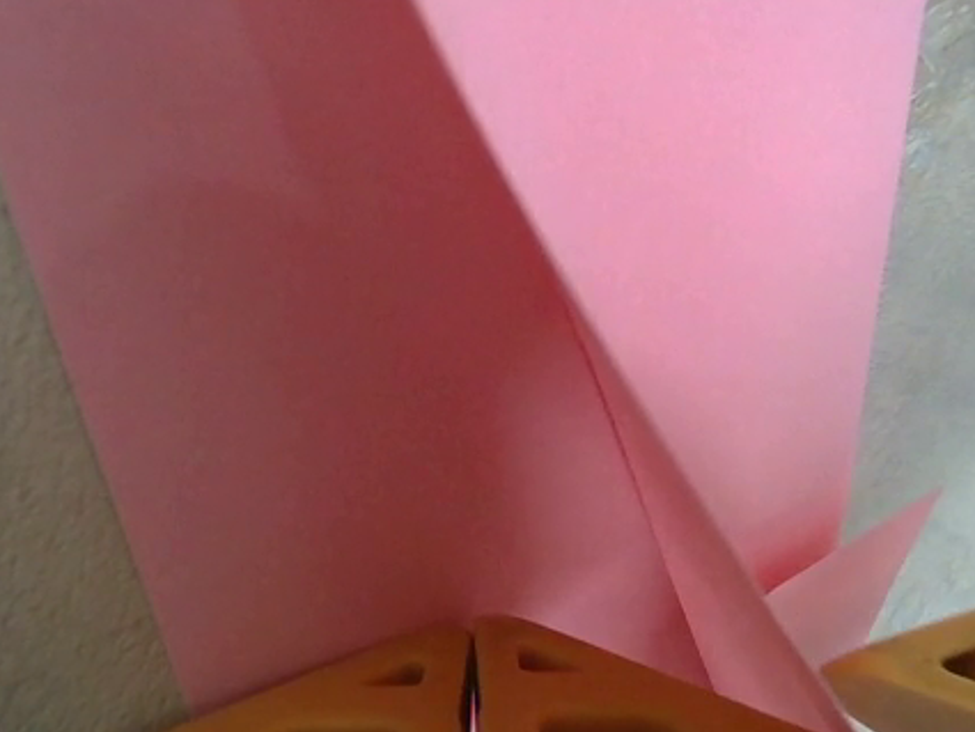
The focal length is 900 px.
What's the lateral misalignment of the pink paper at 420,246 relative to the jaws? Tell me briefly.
From here, 0.4 cm left.
